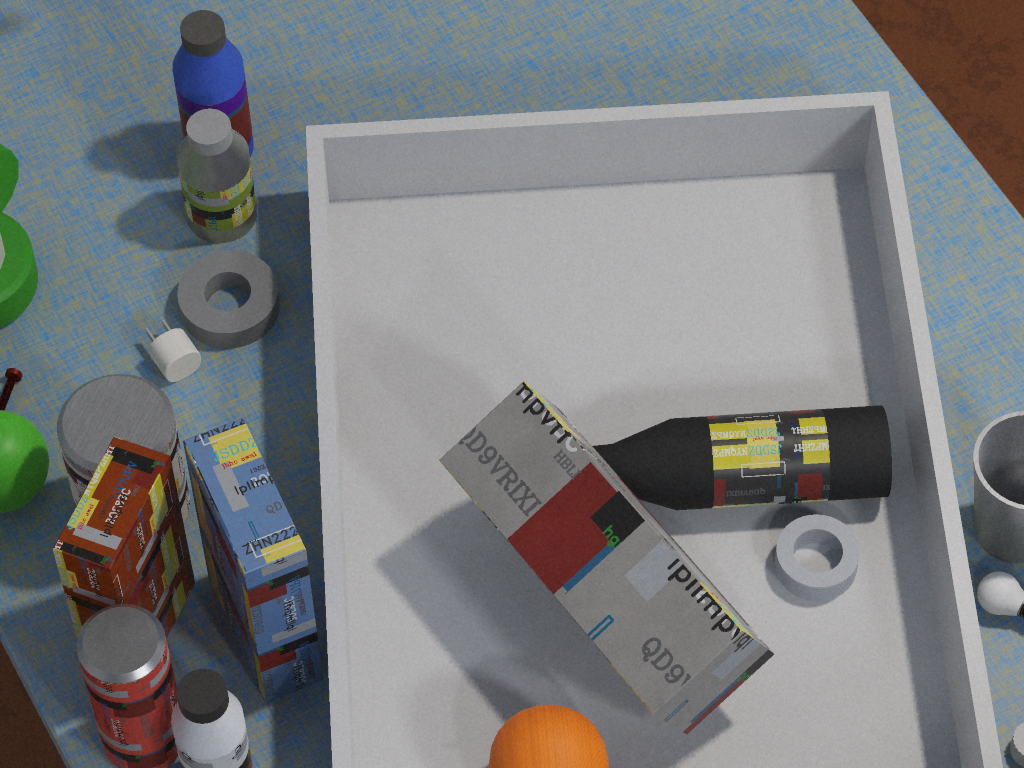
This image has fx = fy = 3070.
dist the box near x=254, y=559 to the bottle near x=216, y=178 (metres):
0.36
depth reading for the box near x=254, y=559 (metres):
1.80
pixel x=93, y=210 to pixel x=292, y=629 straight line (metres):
0.41
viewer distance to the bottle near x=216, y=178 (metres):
2.07
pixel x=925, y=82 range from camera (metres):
3.37
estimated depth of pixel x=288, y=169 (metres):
2.17
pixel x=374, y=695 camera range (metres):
1.94
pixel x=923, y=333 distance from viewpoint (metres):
2.00
